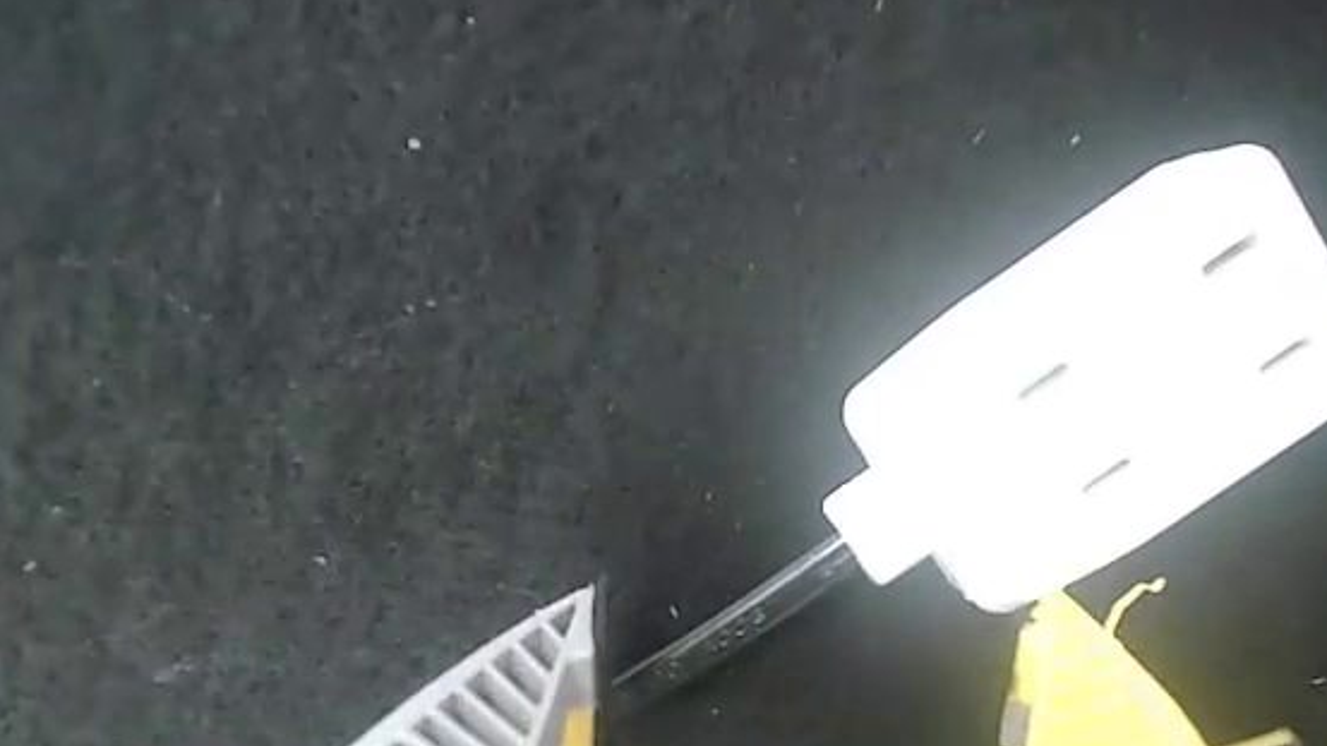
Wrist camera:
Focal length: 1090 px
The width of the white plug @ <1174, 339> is 3 cm.
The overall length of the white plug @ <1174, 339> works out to 6 cm.
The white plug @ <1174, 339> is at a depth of 11 cm.
